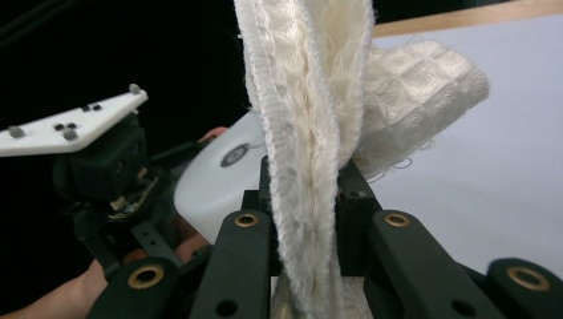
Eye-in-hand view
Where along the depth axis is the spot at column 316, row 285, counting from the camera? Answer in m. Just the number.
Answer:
0.074
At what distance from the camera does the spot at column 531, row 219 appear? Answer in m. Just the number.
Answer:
0.187
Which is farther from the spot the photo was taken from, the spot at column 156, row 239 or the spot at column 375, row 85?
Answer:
spot at column 156, row 239
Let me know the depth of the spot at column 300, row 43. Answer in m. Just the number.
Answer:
0.082
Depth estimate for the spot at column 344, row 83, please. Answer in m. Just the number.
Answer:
0.087
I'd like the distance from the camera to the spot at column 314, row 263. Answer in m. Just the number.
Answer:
0.075
